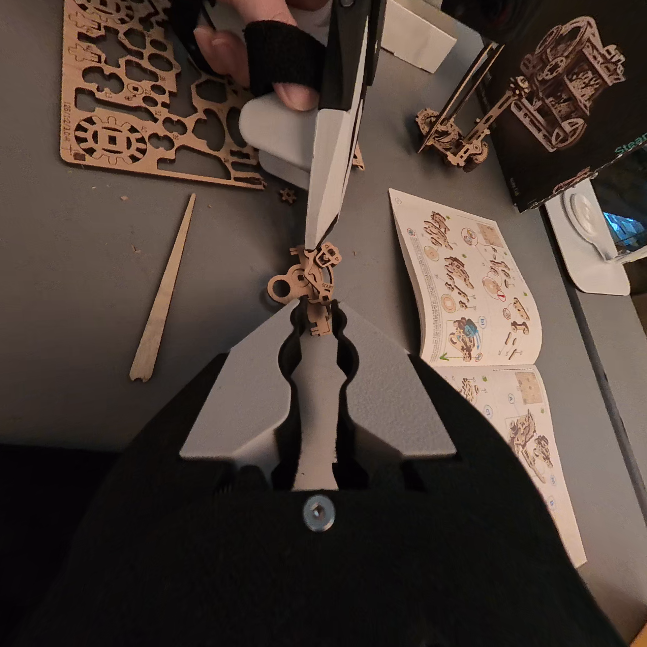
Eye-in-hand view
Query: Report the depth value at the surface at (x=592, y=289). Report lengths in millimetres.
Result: ~338 millimetres.
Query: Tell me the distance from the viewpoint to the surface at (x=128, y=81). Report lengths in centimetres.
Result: ~15.5 centimetres.
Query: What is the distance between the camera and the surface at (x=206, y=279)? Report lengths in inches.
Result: ~5.8 inches.
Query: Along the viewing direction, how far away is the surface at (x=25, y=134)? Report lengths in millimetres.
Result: ~130 millimetres.
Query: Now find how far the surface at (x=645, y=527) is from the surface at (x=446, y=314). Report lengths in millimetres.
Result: ~302 millimetres.
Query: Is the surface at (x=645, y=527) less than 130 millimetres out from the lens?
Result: No.
